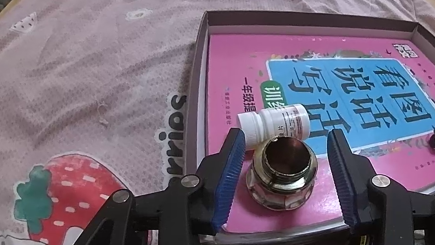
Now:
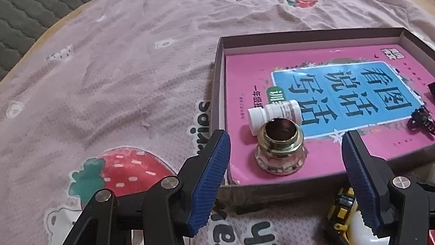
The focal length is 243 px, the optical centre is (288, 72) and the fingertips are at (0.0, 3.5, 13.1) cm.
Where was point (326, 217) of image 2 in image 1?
out of view
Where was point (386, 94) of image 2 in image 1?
[404, 100]
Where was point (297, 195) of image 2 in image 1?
[301, 242]
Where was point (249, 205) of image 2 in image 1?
out of view
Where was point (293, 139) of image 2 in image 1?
[305, 172]
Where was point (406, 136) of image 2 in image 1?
[428, 156]
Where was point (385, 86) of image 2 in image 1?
[402, 91]
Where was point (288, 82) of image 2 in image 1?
[287, 76]
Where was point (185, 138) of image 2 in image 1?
[151, 146]
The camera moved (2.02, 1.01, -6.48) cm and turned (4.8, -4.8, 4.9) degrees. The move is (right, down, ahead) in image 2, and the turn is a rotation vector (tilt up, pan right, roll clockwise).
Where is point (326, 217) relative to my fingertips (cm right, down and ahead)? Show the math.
Same point in image 1: out of view, so can't triangulate
Depth ≈ 16.5 cm
Right of the camera ≈ 3.0 cm
Down from the camera ≈ 11.4 cm
Offset = (right, down, depth) - fingertips = (3.0, 11.4, 16.5) - (0.0, 3.5, 13.1) = (3.0, 7.9, 3.4) cm
Is that point where the fingertips would close? no
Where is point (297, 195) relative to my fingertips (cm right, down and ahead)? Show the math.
Same point in image 1: (301, 242)
Lens distortion: too large to triangulate
Depth ≈ 16.6 cm
Right of the camera ≈ 0.6 cm
Down from the camera ≈ 9.2 cm
Offset = (right, down, depth) - fingertips = (0.6, 9.2, 16.6) - (0.0, 3.5, 13.1) = (0.6, 5.7, 3.5) cm
Is that point where the fingertips would close? no
